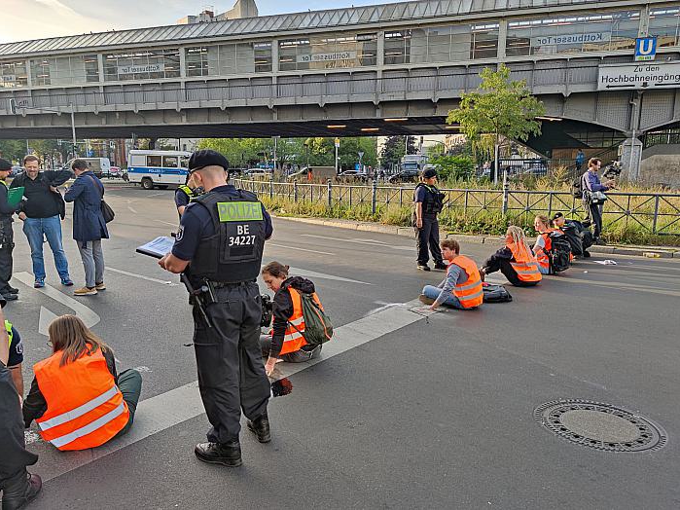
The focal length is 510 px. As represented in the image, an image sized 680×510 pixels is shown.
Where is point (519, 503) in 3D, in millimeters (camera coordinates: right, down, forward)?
(1030, 1423, 2951)

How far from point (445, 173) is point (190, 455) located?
27700 mm

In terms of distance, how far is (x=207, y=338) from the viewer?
126 inches

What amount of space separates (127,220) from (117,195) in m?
16.5

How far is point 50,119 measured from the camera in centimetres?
4216

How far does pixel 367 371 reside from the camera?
4857 millimetres

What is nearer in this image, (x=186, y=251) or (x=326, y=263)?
(x=186, y=251)

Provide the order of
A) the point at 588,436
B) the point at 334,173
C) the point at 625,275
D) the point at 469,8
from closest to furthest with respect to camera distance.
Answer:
the point at 588,436 < the point at 625,275 < the point at 469,8 < the point at 334,173

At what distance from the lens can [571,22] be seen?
1244 inches

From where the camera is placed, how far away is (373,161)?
78543 mm

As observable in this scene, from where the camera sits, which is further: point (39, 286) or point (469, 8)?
point (469, 8)

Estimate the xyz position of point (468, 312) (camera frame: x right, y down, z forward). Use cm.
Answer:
(171, 77, 684)

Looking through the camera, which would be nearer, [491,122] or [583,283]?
[583,283]

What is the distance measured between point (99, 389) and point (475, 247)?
10.6m

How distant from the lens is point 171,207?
23954 mm

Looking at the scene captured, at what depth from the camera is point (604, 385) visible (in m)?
4.59

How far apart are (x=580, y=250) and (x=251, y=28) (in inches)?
1445

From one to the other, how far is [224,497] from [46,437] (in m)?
1.41

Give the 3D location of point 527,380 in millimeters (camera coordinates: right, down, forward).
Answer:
(1709, 1139, 4696)

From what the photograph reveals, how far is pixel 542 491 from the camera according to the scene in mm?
3081

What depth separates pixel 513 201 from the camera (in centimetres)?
1501

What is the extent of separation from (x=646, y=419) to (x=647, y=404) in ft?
1.04

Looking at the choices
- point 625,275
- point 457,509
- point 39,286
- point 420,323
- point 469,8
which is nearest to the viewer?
point 457,509
